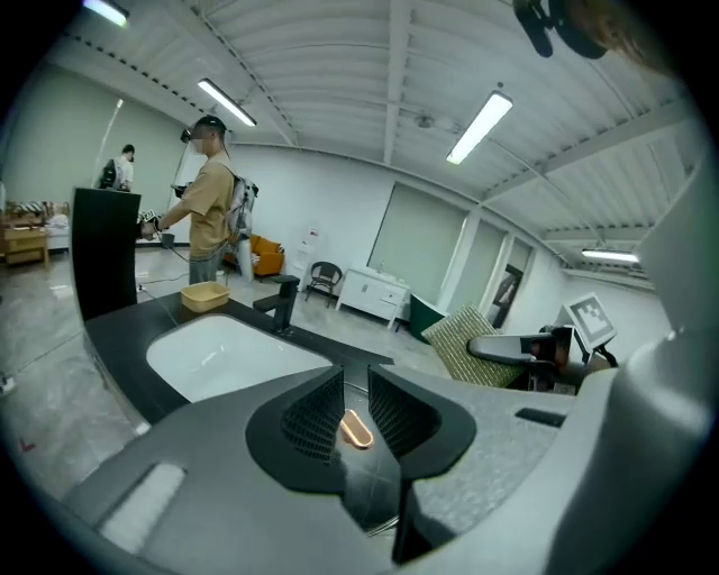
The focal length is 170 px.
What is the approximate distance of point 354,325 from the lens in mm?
2576

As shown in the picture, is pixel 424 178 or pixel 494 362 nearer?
pixel 494 362

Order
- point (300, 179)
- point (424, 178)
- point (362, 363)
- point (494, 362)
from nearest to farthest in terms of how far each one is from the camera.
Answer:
point (494, 362)
point (362, 363)
point (424, 178)
point (300, 179)

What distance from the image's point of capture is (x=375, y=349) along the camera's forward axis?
2.09 metres

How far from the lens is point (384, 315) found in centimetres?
283.5

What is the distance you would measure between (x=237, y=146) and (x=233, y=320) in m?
5.00

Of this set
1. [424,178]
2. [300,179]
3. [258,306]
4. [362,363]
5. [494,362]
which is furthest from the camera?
[300,179]

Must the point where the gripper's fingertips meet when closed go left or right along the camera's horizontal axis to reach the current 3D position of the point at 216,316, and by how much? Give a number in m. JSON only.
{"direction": "left", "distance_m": 0.473}

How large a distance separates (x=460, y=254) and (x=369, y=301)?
2032 millimetres

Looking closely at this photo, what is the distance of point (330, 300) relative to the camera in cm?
311.5

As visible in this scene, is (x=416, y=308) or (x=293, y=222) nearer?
(x=416, y=308)

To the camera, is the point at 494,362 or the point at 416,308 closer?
the point at 494,362

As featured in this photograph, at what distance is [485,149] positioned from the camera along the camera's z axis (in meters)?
1.56

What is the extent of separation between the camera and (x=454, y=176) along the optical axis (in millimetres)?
2532

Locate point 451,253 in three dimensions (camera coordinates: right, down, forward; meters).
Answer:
(1.882, -0.600, 3.129)

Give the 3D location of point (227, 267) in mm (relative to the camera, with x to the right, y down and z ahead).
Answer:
(-2542, -297, 2839)

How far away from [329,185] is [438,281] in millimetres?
2902

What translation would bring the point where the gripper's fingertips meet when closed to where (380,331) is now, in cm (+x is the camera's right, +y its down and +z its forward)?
(35.7, 73.0, 252.4)

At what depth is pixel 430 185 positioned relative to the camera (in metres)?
2.92

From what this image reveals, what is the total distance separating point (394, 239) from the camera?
3.19 meters

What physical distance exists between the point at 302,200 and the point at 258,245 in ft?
4.17

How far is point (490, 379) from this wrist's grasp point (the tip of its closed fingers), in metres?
0.18

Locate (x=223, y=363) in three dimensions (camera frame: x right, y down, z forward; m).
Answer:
(-0.415, 0.249, 0.414)

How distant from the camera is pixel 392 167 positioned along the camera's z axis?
8.901 ft

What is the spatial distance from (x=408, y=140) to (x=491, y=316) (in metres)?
3.97

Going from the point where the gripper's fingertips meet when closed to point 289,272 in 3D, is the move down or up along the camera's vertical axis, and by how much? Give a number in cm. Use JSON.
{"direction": "up", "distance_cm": 25.5}

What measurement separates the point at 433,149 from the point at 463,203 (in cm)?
132.6
